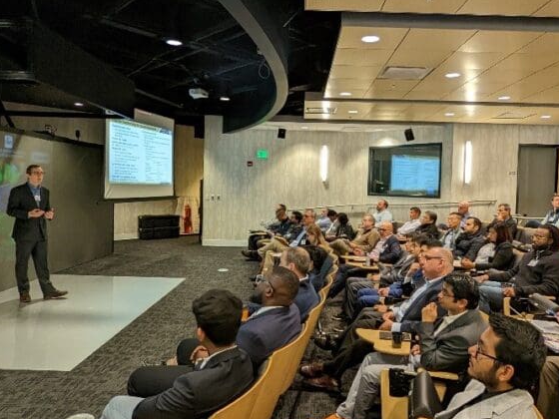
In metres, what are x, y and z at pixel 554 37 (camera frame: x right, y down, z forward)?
(2.70, -1.69, 4.43)

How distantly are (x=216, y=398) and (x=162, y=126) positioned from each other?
8.42 m

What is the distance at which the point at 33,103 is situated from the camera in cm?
995

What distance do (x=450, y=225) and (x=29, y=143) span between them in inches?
264

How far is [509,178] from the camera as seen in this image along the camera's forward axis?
11.1 metres

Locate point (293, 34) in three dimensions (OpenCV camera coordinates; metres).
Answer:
(0.21, -2.50, 6.60)

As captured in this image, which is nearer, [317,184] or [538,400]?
[538,400]

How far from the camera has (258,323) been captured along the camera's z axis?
2.57m

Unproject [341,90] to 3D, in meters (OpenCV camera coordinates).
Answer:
(1.01, -1.92, 7.44)

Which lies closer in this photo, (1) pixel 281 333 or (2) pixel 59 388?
(1) pixel 281 333

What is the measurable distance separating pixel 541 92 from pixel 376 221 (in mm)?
4199

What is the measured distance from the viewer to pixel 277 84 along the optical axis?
6.82 m

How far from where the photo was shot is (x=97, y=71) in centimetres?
682

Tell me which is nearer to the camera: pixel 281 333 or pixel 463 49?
pixel 281 333

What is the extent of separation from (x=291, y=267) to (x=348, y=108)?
6168 millimetres

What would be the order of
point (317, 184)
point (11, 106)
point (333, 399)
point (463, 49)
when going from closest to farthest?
point (333, 399)
point (463, 49)
point (11, 106)
point (317, 184)

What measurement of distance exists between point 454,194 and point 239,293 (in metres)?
6.57

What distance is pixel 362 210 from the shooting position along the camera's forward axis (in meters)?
12.7

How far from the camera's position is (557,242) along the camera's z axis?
14.7 feet

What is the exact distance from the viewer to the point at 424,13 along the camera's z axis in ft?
13.8

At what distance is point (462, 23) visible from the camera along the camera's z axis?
4270 millimetres

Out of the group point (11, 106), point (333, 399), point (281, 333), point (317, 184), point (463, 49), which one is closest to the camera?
point (281, 333)

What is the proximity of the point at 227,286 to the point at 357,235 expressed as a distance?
10.6 feet
